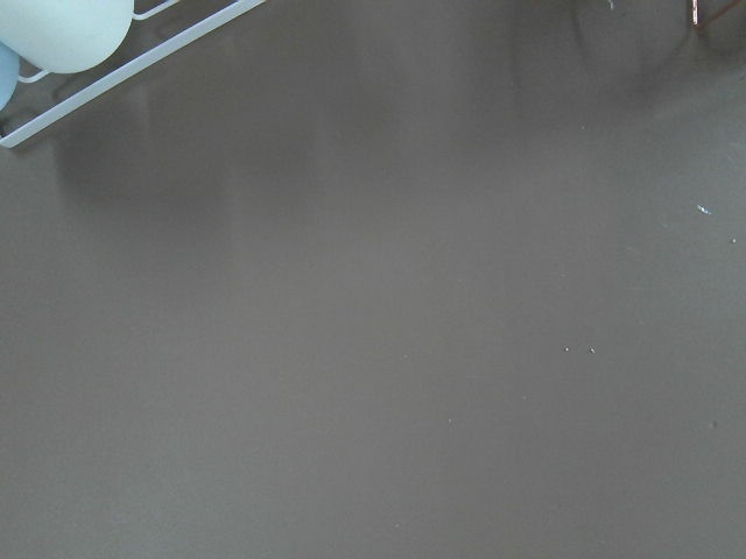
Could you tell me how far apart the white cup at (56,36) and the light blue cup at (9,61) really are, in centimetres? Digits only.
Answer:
5.0
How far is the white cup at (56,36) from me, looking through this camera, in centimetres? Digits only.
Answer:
26.8
